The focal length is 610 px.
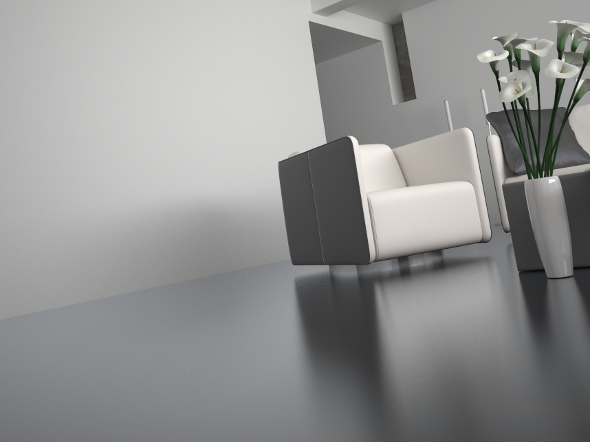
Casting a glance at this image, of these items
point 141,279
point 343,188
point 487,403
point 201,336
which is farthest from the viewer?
point 141,279

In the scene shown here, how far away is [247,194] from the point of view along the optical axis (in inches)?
194

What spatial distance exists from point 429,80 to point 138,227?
3.89 m

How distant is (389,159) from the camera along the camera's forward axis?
12.0 feet

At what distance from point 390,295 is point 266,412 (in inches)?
45.1

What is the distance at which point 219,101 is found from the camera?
4.79 metres

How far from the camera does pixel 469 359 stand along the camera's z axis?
110cm

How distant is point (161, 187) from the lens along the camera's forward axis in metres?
4.27

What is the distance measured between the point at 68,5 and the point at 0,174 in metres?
1.22

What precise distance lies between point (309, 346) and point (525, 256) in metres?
1.09

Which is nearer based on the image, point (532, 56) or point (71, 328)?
point (532, 56)

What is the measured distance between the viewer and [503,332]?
1.28m

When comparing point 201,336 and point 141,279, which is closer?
point 201,336

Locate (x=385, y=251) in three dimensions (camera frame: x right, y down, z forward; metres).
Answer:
(0.42, 0.14, 2.86)

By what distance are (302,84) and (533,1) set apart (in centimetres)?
247

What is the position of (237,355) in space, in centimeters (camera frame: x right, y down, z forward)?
(-13, 30, 145)

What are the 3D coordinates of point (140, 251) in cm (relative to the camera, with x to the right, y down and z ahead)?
(-103, 20, 410)

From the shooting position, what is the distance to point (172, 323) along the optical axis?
2.18 m

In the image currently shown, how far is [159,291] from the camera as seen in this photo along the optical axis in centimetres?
377

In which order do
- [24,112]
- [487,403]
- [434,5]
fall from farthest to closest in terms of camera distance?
[434,5] → [24,112] → [487,403]

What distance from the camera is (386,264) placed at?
10.1 ft

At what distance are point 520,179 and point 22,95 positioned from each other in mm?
3025

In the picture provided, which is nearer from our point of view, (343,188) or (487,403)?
(487,403)
